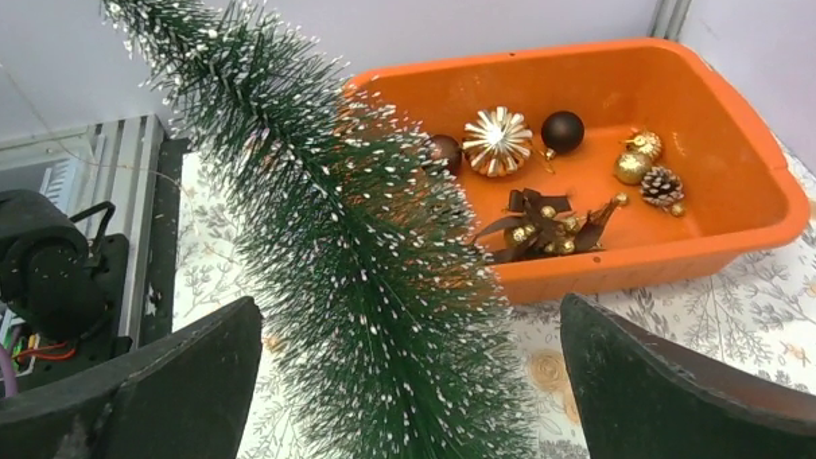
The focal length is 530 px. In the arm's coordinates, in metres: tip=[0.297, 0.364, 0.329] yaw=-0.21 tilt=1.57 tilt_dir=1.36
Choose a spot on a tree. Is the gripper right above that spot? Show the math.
Tree: pixel (387, 310)
Where the gripper would land: (416, 394)
Error right in the image ≈ -0.008 m
Error up in the image ≈ 0.016 m
Image right, in the arm's axes = (cos(yaw), sin(yaw)) = (cos(-0.21), sin(-0.21)) = (0.978, -0.208)
Image up, in the arm's axes = (-sin(yaw), cos(yaw)) = (0.208, 0.978)
Move = error right * image right + error up * image up = -0.008 * (0.978, -0.208) + 0.016 * (0.208, 0.978) = (-0.004, 0.017) m
Goal = tip + move = (0.297, 0.364) + (-0.004, 0.017) = (0.293, 0.381) m
Length of the move = sqrt((-0.004)^2 + 0.017^2) = 0.017 m
Lined up (within 0.02 m)? 0.017 < 0.02, so yes
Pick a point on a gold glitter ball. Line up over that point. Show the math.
Gold glitter ball: pixel (497, 142)
Where the gripper would land: (416, 394)
Error right in the image ≈ 0.081 m
Error up in the image ≈ 0.344 m
Image right, in the arm's axes = (cos(yaw), sin(yaw)) = (cos(-0.21), sin(-0.21)) = (0.978, -0.208)
Image up, in the arm's axes = (-sin(yaw), cos(yaw)) = (0.208, 0.978)
Move = error right * image right + error up * image up = 0.081 * (0.978, -0.208) + 0.344 * (0.208, 0.978) = (0.151, 0.320) m
Goal = tip + move = (0.297, 0.364) + (0.151, 0.320) = (0.448, 0.684) m
Length of the move = sqrt(0.151^2 + 0.320^2) = 0.354 m
Lined up to begin with (within 0.02 m)? 0.354 >= 0.02, so no
